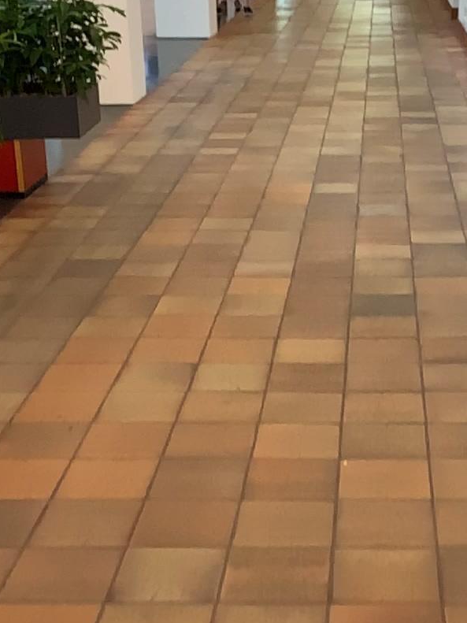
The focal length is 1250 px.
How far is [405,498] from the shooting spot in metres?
3.28

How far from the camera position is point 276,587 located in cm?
290

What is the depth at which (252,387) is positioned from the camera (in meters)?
4.04

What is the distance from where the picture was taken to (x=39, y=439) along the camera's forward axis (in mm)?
3732

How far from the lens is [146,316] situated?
468cm

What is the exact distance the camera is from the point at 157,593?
2.91 metres
